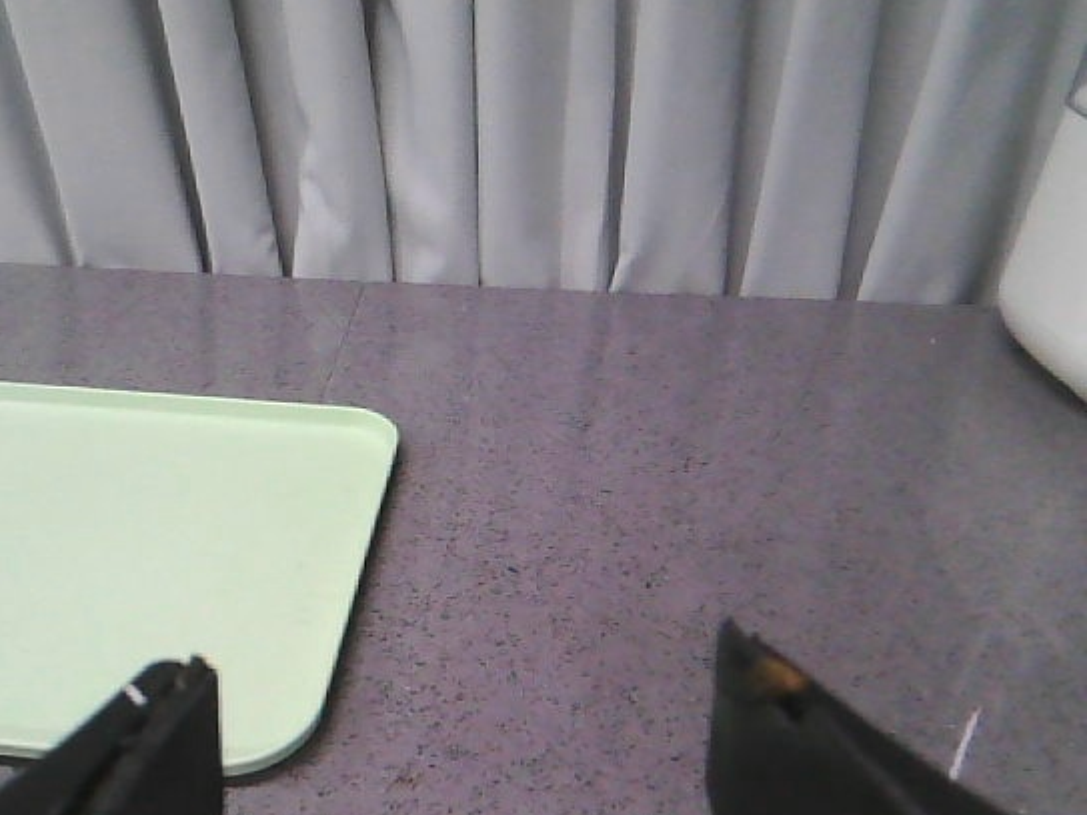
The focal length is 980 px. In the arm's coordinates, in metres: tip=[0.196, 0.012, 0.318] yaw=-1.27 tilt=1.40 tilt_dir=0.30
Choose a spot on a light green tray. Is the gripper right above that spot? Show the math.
Light green tray: at (17, 545)
Spot straight below the gripper: below the image
Offset right in the image ≈ -0.212 m
Offset up in the image ≈ 0.305 m
Image right, in the arm's axes = (cos(yaw), sin(yaw)) = (cos(-1.27), sin(-1.27)) = (0.296, -0.955)
Image up, in the arm's axes = (-sin(yaw), cos(yaw)) = (0.955, 0.296)
Move = offset right · image right + offset up · image up = -0.212 · (0.296, -0.955) + 0.305 · (0.955, 0.296) = (0.229, 0.293) m
Target = tip + move = (0.196, 0.012) + (0.229, 0.293) = (0.425, 0.305) m
Length of the move = √(0.229² + 0.293²) = 0.372 m
Lined up (within 0.02 m)? 0.372 ≥ 0.02, so no
